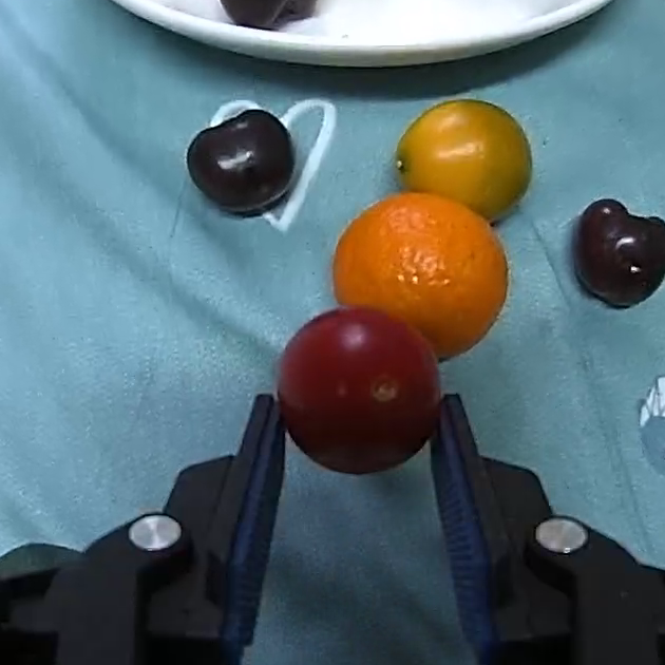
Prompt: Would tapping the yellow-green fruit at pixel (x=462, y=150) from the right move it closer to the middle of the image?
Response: Yes

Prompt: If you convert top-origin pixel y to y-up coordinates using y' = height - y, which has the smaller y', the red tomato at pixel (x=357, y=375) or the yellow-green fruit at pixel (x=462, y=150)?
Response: The red tomato

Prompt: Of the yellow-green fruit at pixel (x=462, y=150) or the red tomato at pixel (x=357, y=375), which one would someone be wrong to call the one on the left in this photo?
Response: The yellow-green fruit

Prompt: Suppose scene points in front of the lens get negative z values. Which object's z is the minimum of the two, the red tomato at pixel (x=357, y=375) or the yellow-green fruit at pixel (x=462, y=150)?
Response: The yellow-green fruit

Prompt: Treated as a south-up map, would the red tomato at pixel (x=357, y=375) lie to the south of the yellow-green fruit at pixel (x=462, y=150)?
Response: No

